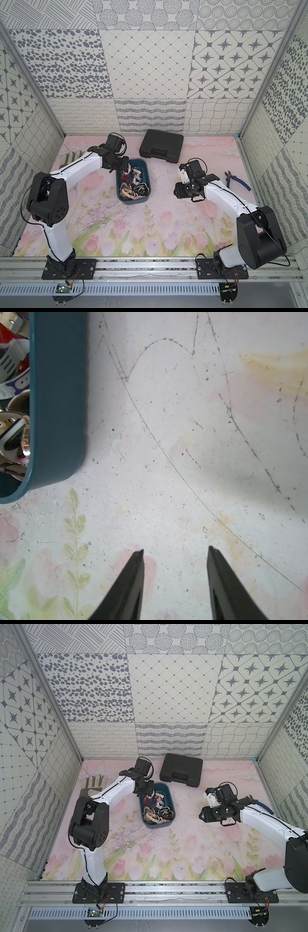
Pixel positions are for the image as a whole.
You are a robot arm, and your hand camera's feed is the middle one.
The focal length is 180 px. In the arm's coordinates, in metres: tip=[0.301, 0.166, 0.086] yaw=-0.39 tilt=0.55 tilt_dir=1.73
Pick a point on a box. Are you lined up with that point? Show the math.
Box: pixel (57, 402)
Where the gripper would land: (198, 518)
Offset right in the image ≈ -0.119 m
Offset up in the image ≈ 0.098 m
Image right, in the arm's axes = (cos(yaw), sin(yaw)) = (cos(-0.39), sin(-0.39)) = (0.925, -0.380)
Image up, in the arm's axes = (-sin(yaw), cos(yaw)) = (0.380, 0.925)
Move = offset right × image right + offset up × image up = -0.119 × (0.925, -0.380) + 0.098 × (0.380, 0.925) = (-0.073, 0.136) m
New position = tip + move = (0.301, 0.166) + (-0.073, 0.136) = (0.228, 0.302) m
Length of the move = √((-0.073)² + 0.136²) = 0.154 m
Lined up (within 0.02 m)? 0.154 ≥ 0.02, so no
